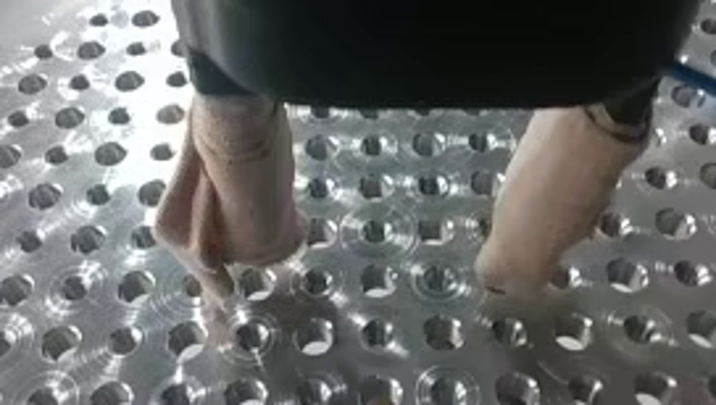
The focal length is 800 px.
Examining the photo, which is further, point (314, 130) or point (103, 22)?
point (103, 22)

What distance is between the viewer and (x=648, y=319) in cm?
17.5

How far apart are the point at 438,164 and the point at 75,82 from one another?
0.355ft

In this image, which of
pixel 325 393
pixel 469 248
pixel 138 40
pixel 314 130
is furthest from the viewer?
pixel 138 40

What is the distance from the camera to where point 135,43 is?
24.1 centimetres

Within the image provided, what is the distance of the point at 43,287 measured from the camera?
0.614 ft

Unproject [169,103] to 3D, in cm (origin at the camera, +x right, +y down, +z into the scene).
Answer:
(-5.3, -2.8, 22.4)

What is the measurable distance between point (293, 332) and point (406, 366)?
0.026 metres

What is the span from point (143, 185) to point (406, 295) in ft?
0.247

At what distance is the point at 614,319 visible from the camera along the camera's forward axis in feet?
0.575

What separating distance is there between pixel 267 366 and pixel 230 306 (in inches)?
0.71

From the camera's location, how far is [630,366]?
0.552 feet

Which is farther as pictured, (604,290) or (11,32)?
(11,32)

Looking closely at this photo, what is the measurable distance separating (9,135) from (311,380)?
0.113m

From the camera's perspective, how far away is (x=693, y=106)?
214 millimetres

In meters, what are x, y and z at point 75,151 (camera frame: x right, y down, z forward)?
(-0.076, -0.014, 0.214)

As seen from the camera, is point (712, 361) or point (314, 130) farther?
point (314, 130)

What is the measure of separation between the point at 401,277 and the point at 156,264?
5.8cm

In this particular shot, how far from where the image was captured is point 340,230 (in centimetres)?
19.4

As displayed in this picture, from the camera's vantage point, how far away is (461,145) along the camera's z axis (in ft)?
0.687

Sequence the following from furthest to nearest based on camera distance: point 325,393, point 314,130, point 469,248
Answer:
1. point 314,130
2. point 469,248
3. point 325,393

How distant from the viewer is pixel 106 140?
0.710 feet

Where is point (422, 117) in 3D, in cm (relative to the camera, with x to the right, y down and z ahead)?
(1.7, -2.3, 21.6)
